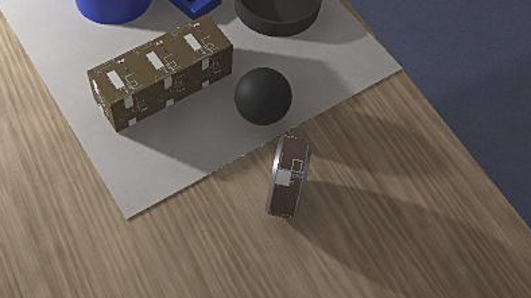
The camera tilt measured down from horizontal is 60 degrees.
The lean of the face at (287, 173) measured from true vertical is 67 degrees.
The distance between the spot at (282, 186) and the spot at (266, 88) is 4.9 inches.
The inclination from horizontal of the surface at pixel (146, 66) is 0 degrees.
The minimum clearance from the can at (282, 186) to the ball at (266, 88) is 1.3 inches.
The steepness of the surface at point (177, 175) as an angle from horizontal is 0 degrees.
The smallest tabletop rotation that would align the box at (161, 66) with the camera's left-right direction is 35 degrees.
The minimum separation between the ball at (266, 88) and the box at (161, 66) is 1.3 inches.
